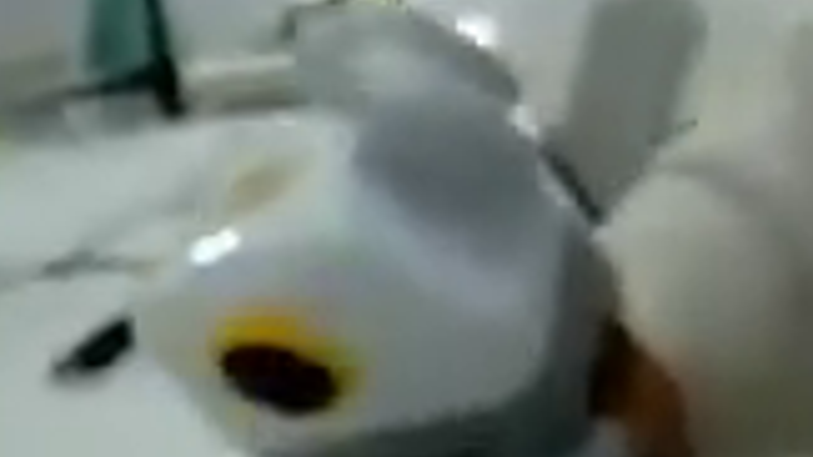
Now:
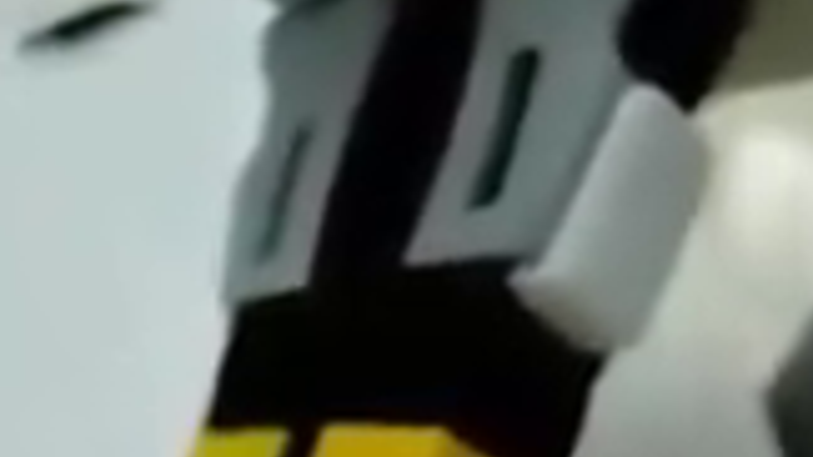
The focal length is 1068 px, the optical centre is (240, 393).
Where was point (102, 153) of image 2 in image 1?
out of view
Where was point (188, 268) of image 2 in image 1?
out of view
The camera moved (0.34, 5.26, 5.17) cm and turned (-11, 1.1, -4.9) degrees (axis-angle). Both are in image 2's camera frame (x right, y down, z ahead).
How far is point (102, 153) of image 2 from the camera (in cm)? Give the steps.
Same point in image 1: out of view, so can't triangulate
Estimated depth ≈ 43.5 cm
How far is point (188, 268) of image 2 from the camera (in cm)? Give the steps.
Same point in image 1: out of view, so can't triangulate
Estimated depth ≈ 33.2 cm
